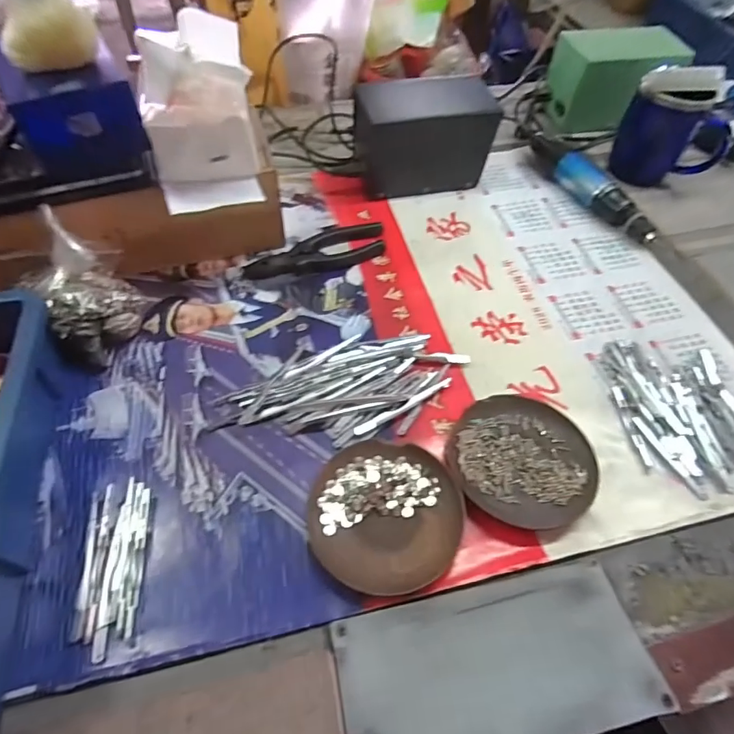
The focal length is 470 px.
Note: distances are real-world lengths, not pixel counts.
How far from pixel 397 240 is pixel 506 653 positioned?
0.427 metres

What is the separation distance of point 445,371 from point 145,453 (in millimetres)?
271

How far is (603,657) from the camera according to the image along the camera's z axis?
0.305 meters

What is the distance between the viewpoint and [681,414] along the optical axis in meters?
0.416

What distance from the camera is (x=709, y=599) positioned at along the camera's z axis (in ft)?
1.095

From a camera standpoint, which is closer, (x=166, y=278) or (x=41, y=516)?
(x=41, y=516)

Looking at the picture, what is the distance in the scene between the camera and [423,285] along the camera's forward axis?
1.710 feet

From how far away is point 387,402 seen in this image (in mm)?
417

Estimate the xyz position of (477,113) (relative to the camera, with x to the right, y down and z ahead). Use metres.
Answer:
(0.129, -0.297, 0.555)

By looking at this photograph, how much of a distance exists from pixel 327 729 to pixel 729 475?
1.183ft

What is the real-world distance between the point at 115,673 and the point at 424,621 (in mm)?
198

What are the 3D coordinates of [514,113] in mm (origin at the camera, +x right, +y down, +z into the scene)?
(230, -395, 737)

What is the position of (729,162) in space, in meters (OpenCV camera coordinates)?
(0.514, -0.290, 0.671)

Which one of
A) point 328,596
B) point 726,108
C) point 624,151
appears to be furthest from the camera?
point 726,108

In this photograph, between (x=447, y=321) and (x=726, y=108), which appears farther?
(x=726, y=108)

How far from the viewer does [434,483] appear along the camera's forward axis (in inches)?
14.56

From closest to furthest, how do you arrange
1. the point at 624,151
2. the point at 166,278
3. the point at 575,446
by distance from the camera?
the point at 575,446, the point at 166,278, the point at 624,151

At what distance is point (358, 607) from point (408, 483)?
9.5 centimetres

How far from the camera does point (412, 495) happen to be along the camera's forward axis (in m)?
0.365

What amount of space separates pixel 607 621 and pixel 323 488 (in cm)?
21.5

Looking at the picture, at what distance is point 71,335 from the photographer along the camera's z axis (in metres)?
0.426

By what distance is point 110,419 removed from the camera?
41.0 centimetres

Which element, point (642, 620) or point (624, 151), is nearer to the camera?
point (642, 620)
